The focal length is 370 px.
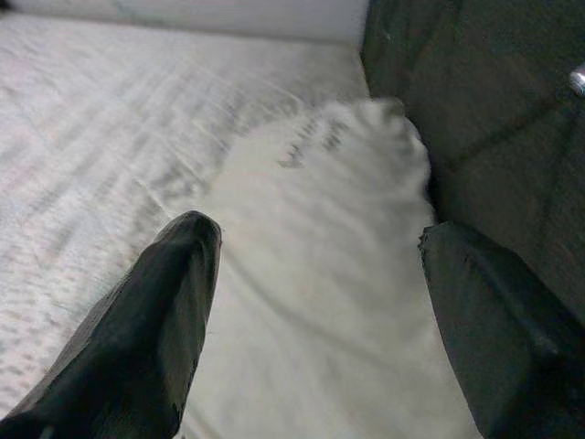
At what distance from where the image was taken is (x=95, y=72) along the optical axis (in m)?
0.985

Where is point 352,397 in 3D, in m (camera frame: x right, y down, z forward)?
(0.038, 0.117, 0.241)

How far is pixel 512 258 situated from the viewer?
0.250 feet

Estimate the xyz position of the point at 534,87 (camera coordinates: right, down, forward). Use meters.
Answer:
(0.181, -0.097, 0.278)

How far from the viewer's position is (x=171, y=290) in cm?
6.6

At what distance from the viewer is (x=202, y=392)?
272mm

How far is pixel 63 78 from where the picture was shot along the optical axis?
3.105ft

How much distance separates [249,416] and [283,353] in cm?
4.7

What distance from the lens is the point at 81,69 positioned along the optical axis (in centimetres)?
99.4

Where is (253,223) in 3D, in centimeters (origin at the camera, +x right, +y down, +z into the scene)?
(-4.0, 0.7, 37.8)

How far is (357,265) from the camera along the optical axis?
0.317 m

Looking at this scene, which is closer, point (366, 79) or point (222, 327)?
point (222, 327)

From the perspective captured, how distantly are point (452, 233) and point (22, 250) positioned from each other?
2.006 ft

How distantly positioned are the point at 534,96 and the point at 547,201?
3.32 inches

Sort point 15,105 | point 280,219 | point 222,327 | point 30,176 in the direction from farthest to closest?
point 15,105
point 30,176
point 280,219
point 222,327

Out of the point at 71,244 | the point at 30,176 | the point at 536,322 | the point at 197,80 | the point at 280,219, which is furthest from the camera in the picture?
the point at 197,80

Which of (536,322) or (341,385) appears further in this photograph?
(341,385)

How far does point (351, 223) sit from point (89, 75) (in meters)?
0.931

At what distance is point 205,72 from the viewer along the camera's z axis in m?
1.022

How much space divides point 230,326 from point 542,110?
0.284 metres

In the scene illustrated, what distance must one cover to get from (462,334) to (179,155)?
71.1cm

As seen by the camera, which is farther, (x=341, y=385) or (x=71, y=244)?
(x=71, y=244)

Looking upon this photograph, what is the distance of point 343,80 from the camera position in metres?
1.025
